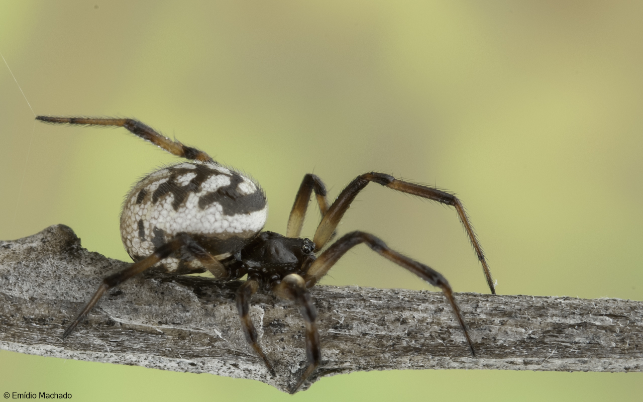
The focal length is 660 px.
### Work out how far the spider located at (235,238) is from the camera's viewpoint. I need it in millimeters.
Around 19 mm.

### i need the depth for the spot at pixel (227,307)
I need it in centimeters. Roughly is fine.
It's 2 cm away.

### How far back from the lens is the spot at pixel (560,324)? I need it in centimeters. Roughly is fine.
That's 2 cm.

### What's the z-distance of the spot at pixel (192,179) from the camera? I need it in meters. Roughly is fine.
That's 0.02 m.

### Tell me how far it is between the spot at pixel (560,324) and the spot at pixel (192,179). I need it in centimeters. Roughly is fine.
Roughly 1 cm in a straight line.

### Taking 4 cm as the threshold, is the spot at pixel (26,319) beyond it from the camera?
No.

